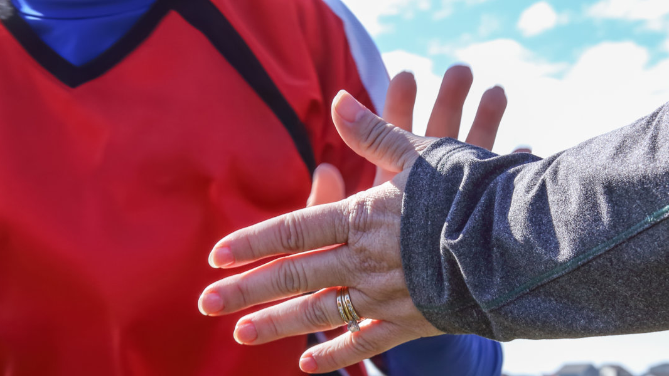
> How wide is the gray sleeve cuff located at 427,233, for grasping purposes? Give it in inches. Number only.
3.9
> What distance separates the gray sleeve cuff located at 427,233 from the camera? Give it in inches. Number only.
18.2
